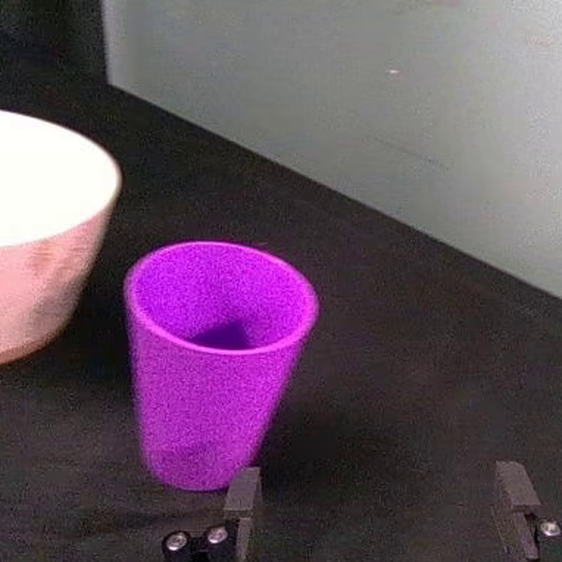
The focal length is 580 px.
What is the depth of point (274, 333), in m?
0.233
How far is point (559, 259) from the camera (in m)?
0.721
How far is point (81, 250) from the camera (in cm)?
23.9
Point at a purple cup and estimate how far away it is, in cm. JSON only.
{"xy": [222, 314], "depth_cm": 24.1}
